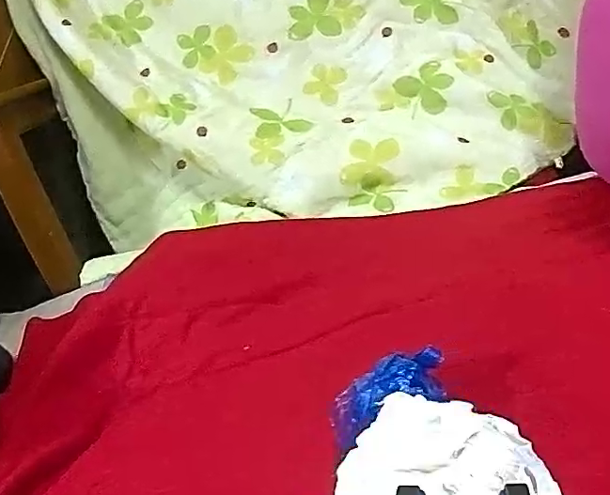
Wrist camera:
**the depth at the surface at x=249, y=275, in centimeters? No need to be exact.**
74 centimeters

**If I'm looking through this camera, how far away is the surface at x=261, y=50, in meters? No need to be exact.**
1.00 meters

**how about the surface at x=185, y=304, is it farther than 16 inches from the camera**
Yep

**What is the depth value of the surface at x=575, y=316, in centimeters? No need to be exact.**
45 centimeters

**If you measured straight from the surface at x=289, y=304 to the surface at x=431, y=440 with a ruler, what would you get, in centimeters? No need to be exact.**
57 centimeters

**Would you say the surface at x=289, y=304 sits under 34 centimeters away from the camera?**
Nope

